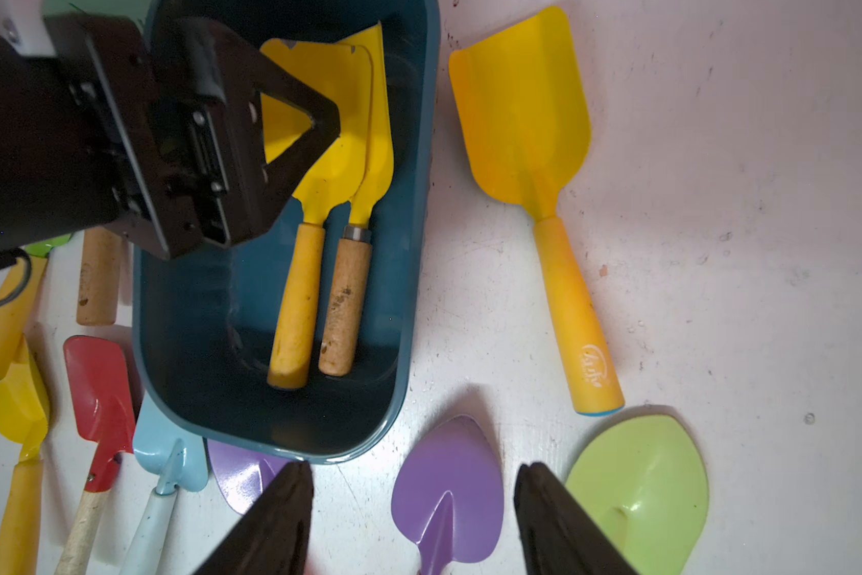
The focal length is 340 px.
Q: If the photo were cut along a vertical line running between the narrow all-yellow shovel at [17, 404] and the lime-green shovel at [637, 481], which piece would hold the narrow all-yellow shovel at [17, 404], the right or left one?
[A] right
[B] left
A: B
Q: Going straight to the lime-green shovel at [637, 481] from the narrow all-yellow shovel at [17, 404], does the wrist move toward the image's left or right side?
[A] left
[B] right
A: B
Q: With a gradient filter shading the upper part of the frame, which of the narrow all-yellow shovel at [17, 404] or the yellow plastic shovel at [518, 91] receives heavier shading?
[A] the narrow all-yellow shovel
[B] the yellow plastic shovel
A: B
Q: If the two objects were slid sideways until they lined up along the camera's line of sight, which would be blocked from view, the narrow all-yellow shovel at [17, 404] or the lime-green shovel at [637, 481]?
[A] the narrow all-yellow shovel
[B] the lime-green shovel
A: A
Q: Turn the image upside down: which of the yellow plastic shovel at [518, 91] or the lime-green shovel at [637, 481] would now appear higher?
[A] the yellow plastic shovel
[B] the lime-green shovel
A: B
